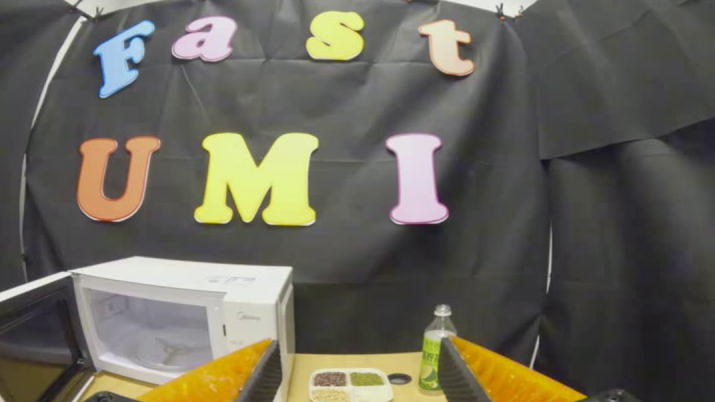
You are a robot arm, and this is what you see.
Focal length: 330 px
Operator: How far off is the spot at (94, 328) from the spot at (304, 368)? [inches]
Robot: 18.4 in
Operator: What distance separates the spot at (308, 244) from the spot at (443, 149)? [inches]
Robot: 19.3 in
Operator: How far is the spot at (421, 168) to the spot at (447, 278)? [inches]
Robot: 14.5 in
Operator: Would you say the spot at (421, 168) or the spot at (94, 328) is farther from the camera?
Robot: The spot at (421, 168)
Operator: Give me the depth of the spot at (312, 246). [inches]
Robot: 33.2 in
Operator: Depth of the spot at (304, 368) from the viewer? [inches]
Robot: 24.3 in
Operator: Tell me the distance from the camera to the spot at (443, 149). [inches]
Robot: 35.5 in
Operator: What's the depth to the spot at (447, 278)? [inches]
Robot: 34.7 in
